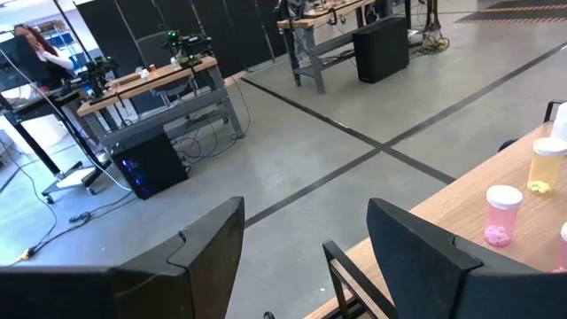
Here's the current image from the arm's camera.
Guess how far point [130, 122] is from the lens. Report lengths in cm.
It's about 286.8 centimetres away.
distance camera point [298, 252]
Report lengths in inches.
I'd say 64.1 inches.
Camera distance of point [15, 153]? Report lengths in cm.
The depth is 396.5 centimetres.
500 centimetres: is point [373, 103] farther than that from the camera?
No.
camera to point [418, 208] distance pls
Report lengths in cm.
The camera is 35.8 centimetres from point [418, 208].
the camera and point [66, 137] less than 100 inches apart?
No.
